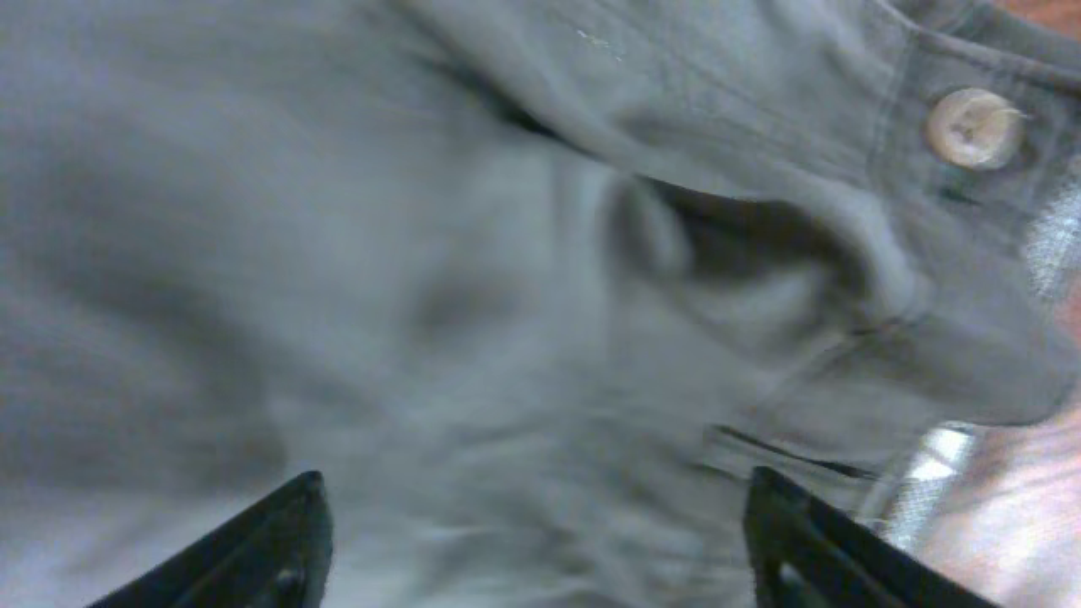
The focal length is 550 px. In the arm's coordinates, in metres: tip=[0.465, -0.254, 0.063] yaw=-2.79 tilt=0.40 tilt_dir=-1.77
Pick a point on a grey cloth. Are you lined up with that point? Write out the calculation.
Grey cloth: at (445, 245)
Where the gripper would land: (505, 430)
Offset right in the picture ≈ -0.014 m
Offset up in the picture ≈ 0.043 m
Picture right, in the arm's axes = (cos(yaw), sin(yaw)) = (cos(-2.79), sin(-2.79)) = (-0.939, -0.344)
Picture up, in the arm's axes = (-sin(yaw), cos(yaw)) = (0.344, -0.939)
Move = offset right · picture right + offset up · picture up = -0.014 · (-0.939, -0.344) + 0.043 · (0.344, -0.939) = (0.028, -0.036) m
Goal = tip + move = (0.465, -0.254) + (0.028, -0.036) = (0.493, -0.290) m
Length of the move = √(0.028² + (-0.036)²) = 0.046 m
Lined up (within 0.02 m)? 0.046 ≥ 0.02, so no
